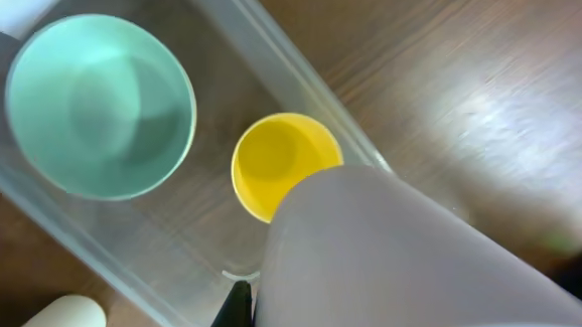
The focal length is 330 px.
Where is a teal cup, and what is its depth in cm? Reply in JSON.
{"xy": [102, 112], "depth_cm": 26.1}
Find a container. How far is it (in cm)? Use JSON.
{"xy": [157, 241], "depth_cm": 31.4}
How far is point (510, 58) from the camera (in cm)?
30.4
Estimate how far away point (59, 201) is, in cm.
29.8
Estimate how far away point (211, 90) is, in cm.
28.8
